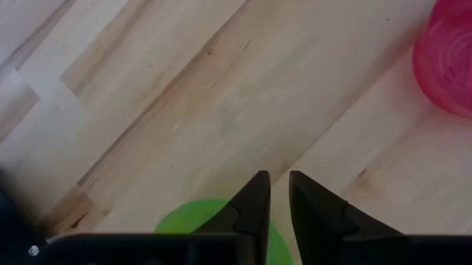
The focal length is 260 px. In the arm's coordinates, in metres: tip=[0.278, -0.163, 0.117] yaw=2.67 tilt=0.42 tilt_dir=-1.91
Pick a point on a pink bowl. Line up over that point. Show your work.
Pink bowl: at (463, 45)
Where the gripper would land: (278, 169)
Offset right in the image ≈ 0.161 m
Offset up in the image ≈ 0.108 m
Image right, in the arm's axes = (cos(yaw), sin(yaw)) = (cos(2.67), sin(2.67)) = (-0.891, 0.454)
Image up, in the arm's axes = (-sin(yaw), cos(yaw)) = (-0.454, -0.891)
Move = offset right · image right + offset up · image up = 0.161 · (-0.891, 0.454) + 0.108 · (-0.454, -0.891) = (-0.192, -0.023) m
New position = tip + move = (0.278, -0.163) + (-0.192, -0.023) = (0.086, -0.186) m
Length of the move = √((-0.192)² + (-0.023)²) = 0.193 m
Lined up to begin with (within 0.02 m)? 0.193 ≥ 0.02, so no
